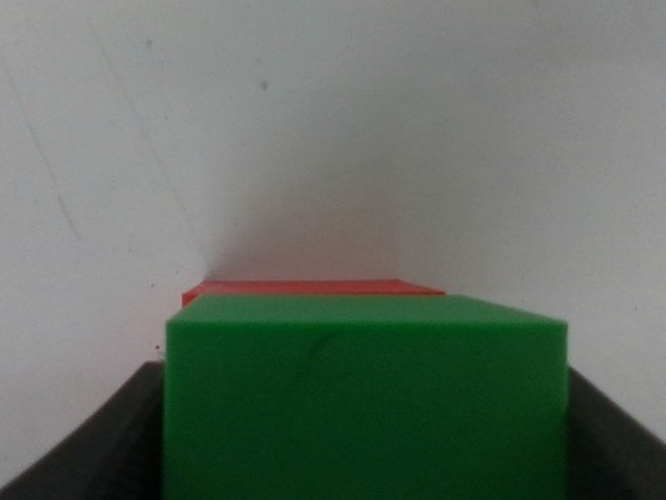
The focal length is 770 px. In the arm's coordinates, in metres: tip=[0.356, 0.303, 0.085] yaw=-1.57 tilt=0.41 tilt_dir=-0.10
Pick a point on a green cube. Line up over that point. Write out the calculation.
Green cube: pixel (366, 414)
Spot straight below the gripper: (347, 429)
Gap right in the image ≈ 0.000 m
Gap up in the image ≈ 0.006 m
Image right, in the arm's axes = (cos(yaw), sin(yaw)) = (cos(-1.57), sin(-1.57)) = (0.001, -1.000)
Image up, in the arm's axes = (-sin(yaw), cos(yaw)) = (1.000, 0.001)
Move = gap right × image right + gap up × image up = 0.000 × (0.001, -1.000) + 0.006 × (1.000, 0.001) = (0.006, 0.000) m
Goal = tip + move = (0.356, 0.303) + (0.006, 0.000) = (0.362, 0.303) m
Distance to move = √(0.006² + 0.000²) = 0.006 m
Lined up before moving (within 0.02 m)? 0.006 < 0.02, so yes
